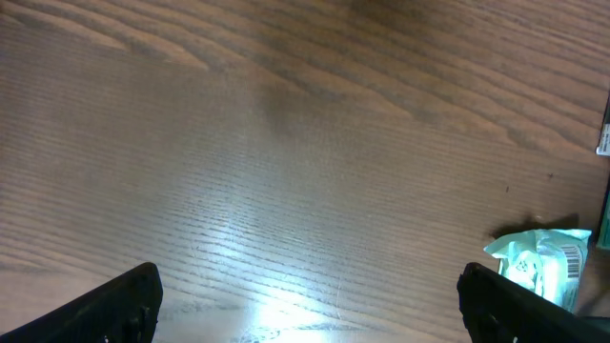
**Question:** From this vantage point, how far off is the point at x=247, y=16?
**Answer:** That's 22.9cm.

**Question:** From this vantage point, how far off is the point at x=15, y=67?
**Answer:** That's 22.7cm.

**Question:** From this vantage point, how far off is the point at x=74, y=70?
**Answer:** That's 22.9cm.

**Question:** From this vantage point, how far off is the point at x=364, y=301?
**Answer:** That's 26.2cm.

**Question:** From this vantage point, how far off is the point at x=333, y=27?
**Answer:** That's 23.2cm.

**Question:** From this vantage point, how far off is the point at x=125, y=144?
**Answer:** That's 23.7cm.

